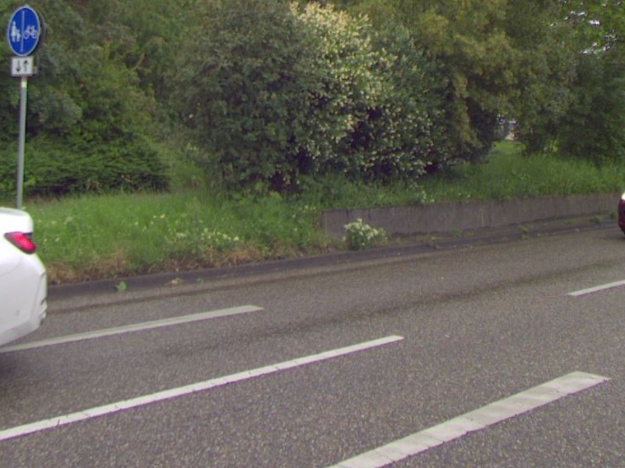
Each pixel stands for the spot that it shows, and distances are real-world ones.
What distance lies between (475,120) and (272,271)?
23.7ft

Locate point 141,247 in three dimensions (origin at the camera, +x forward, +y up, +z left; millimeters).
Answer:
(9326, -149, 1969)

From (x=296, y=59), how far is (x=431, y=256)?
351 centimetres

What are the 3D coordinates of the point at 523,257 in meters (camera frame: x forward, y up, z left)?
(11.83, -0.30, -2.91)

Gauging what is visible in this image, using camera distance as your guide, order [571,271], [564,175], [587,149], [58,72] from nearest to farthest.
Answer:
[571,271]
[564,175]
[58,72]
[587,149]

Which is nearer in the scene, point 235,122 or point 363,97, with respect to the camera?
point 235,122

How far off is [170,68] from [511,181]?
24.4 feet

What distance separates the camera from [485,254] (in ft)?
40.4

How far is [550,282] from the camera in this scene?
31.9 ft

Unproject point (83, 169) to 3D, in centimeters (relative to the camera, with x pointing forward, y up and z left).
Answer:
(1872, 144, 535)

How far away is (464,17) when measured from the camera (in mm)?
14376

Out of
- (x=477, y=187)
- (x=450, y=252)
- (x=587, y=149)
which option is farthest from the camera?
(x=587, y=149)

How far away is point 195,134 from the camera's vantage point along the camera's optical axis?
11.9 m

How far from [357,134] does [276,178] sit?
166 cm

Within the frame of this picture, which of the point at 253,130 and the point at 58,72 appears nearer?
the point at 253,130

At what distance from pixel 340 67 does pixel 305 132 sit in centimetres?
109

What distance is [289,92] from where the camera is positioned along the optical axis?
11680mm

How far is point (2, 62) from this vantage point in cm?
1748

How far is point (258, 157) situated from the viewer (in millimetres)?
11981

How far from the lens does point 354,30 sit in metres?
12.7

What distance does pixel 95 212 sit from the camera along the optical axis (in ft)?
32.7

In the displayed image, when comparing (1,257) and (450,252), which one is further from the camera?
(450,252)

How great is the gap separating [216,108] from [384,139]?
11.1ft
